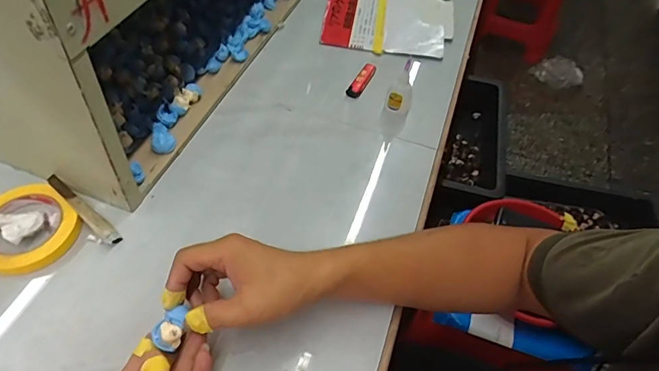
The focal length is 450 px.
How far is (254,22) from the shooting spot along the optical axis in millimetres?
715

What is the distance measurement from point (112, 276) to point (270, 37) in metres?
0.45

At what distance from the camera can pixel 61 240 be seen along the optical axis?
0.46m

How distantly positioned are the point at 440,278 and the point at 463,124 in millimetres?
908

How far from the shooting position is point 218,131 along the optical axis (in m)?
0.60

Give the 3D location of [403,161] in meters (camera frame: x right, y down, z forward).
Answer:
(0.093, -0.031, 0.578)

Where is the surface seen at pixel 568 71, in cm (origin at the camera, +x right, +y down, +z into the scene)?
(93.8, -45.0, 182.6)

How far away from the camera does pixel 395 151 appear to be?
585 mm

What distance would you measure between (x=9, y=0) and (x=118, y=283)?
27.3 cm

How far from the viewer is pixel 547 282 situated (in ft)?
1.35

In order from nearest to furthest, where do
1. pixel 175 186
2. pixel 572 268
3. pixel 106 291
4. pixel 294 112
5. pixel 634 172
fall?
pixel 572 268
pixel 106 291
pixel 175 186
pixel 294 112
pixel 634 172

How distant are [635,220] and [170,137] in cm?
142.6

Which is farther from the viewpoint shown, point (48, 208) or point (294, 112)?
point (294, 112)

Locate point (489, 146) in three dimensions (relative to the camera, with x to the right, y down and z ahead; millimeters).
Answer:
(415, -101, 1201)

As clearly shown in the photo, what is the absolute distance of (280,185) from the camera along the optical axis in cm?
56.3

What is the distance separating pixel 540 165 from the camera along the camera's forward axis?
1606 millimetres

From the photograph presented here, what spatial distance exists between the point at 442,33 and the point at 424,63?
62 millimetres

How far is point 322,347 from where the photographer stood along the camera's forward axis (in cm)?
43.9

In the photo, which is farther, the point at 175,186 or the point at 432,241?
the point at 175,186

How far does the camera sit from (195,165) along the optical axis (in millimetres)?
566

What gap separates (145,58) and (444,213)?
0.66m

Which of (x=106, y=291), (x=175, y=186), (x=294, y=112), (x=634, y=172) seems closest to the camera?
(x=106, y=291)

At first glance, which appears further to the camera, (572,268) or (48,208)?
(48,208)
